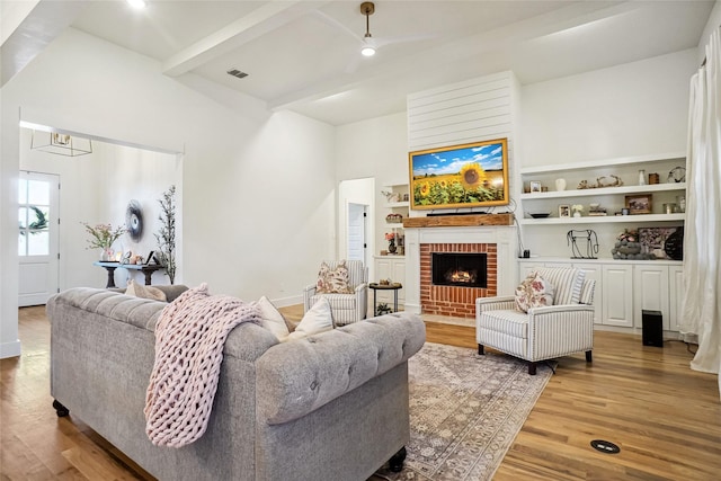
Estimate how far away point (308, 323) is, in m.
1.792
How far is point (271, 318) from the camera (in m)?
1.798
